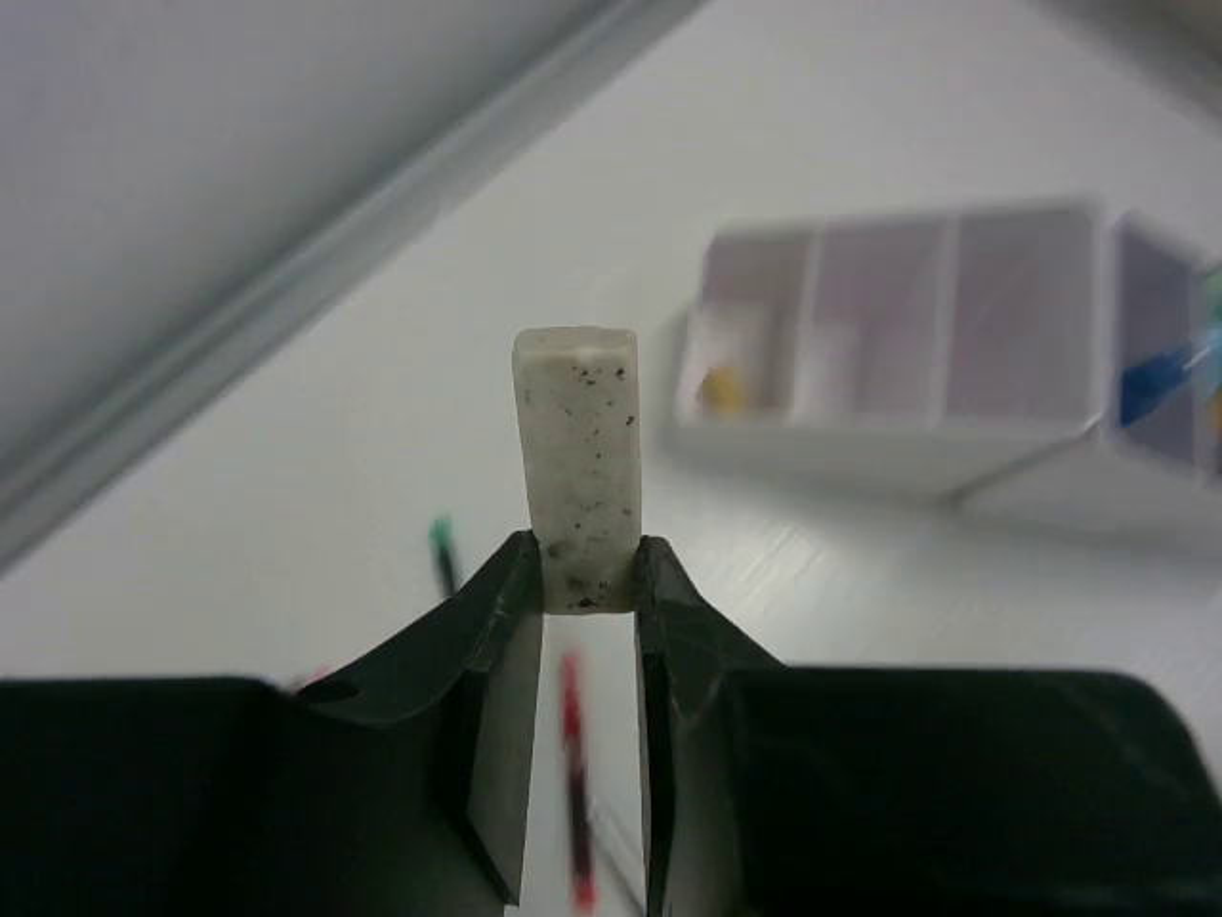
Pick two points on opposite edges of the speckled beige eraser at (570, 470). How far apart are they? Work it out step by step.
Actual span ≈ 2.0 cm
Opposite edges: (526, 472), (639, 467)
Span in the image = √((639 − 526)² + (472 − 467)²) = 113 px
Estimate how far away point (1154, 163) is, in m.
0.431
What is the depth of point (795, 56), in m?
0.458
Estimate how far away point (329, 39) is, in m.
0.386
